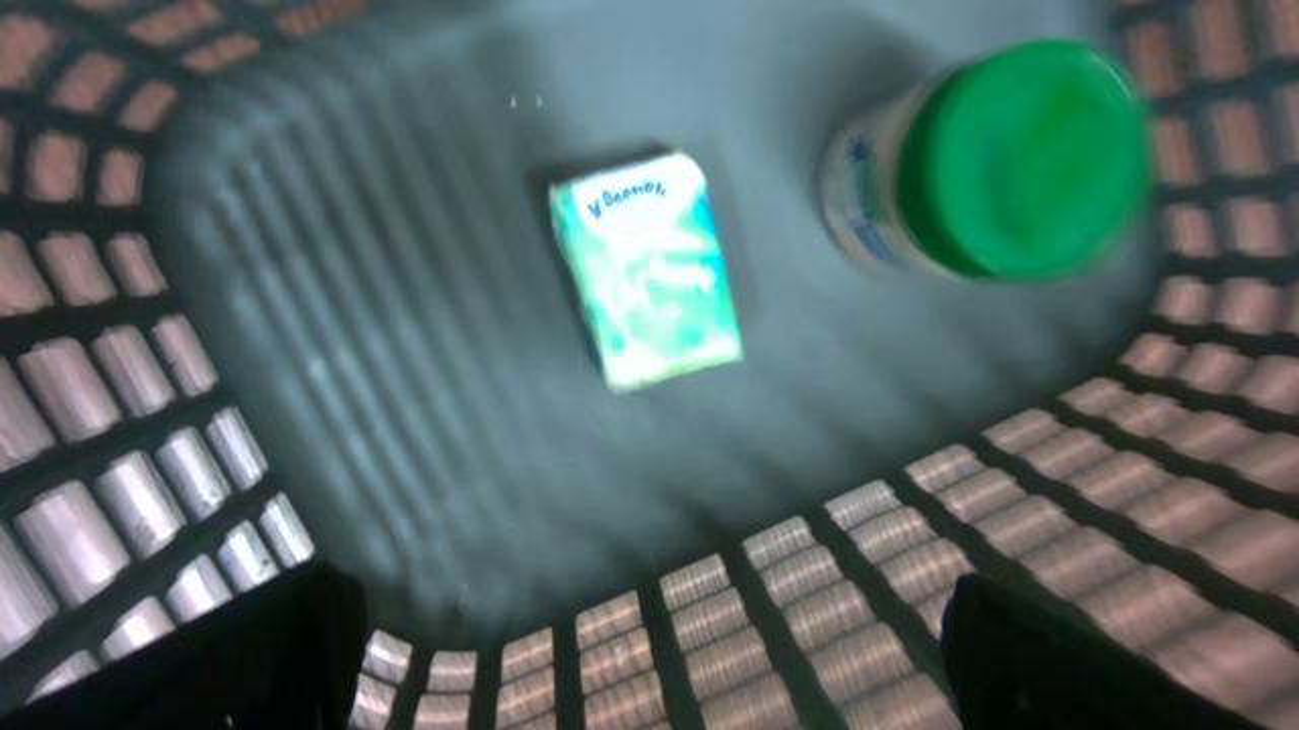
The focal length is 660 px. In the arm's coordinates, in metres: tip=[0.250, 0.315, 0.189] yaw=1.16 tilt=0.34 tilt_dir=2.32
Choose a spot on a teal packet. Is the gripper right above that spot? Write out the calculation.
Teal packet: pixel (634, 222)
Where the gripper would land: (589, 390)
Offset right in the image ~ 0.015 m
Offset up in the image ~ 0.064 m
Image right, in the arm's axes = (cos(yaw), sin(yaw)) = (cos(1.16), sin(1.16)) = (0.399, 0.917)
Image up, in the arm's axes = (-sin(yaw), cos(yaw)) = (-0.917, 0.399)
Move = offset right * image right + offset up * image up = 0.015 * (0.399, 0.917) + 0.064 * (-0.917, 0.399) = (-0.053, 0.039) m
Target = tip + move = (0.250, 0.315) + (-0.053, 0.039) = (0.197, 0.354) m
Distance to move = sqrt((-0.053)**2 + 0.039**2) = 0.066 m
Lined up (within 0.02 m)? 0.066 >= 0.02, so no
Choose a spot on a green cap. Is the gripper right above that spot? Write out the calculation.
Green cap: pixel (1026, 144)
Where the gripper would land: (589, 390)
Offset right in the image ~ 0.115 m
Offset up in the image ~ 0.084 m
Image right, in the arm's axes = (cos(yaw), sin(yaw)) = (cos(1.16), sin(1.16)) = (0.399, 0.917)
Image up, in the arm's axes = (-sin(yaw), cos(yaw)) = (-0.917, 0.399)
Move = offset right * image right + offset up * image up = 0.115 * (0.399, 0.917) + 0.084 * (-0.917, 0.399) = (-0.031, 0.139) m
Target = tip + move = (0.250, 0.315) + (-0.031, 0.139) = (0.219, 0.454) m
Distance to move = sqrt((-0.031)**2 + 0.139**2) = 0.142 m
Lined up (within 0.02 m)? 0.142 >= 0.02, so no
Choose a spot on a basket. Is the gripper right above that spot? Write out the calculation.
Basket: pixel (1107, 497)
Where the gripper would land: (589, 390)
Offset right in the image ~ 0.165 m
Offset up in the image ~ -0.023 m
Image right, in the arm's axes = (cos(yaw), sin(yaw)) = (cos(1.16), sin(1.16)) = (0.399, 0.917)
Image up, in the arm's axes = (-sin(yaw), cos(yaw)) = (-0.917, 0.399)
Move = offset right * image right + offset up * image up = 0.165 * (0.399, 0.917) + (-0.023) * (-0.917, 0.399) = (0.087, 0.142) m
Target = tip + move = (0.250, 0.315) + (0.087, 0.142) = (0.337, 0.457) m
Distance to move = sqrt(0.087**2 + 0.142**2) = 0.167 m
Lined up (within 0.02 m)? 0.167 >= 0.02, so no
